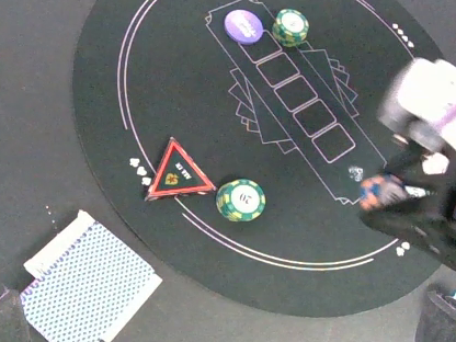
- Would reaching the green striped chip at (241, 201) require the gripper fingertips to move farther than 20 cm in a straight line?
- Yes
- Is the red triangle at a distance of at most 53 cm from the gripper's fingertips, in a straight line?
- Yes
